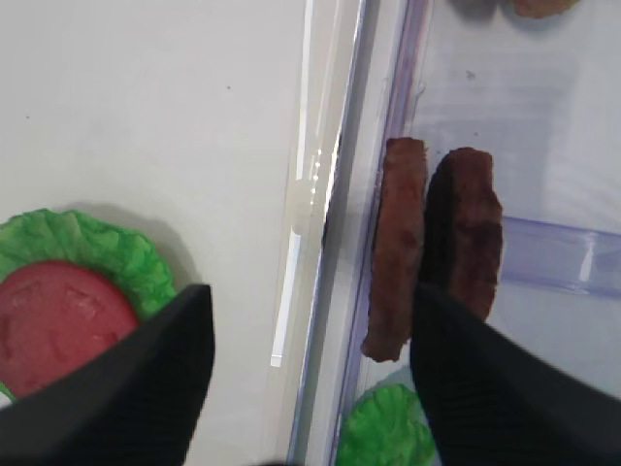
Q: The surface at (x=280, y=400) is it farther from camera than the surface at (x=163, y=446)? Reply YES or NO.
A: YES
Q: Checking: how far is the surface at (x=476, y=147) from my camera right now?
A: That's 244 millimeters.
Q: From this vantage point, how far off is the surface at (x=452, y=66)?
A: It's 239 millimeters away.
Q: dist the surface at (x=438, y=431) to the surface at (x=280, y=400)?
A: Straight line: 182 millimeters.
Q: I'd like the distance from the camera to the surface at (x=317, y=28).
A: It's about 239 millimeters away.
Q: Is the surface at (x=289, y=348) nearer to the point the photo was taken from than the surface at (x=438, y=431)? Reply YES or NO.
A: NO
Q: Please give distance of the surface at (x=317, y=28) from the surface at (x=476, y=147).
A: Somewhere around 101 millimeters.
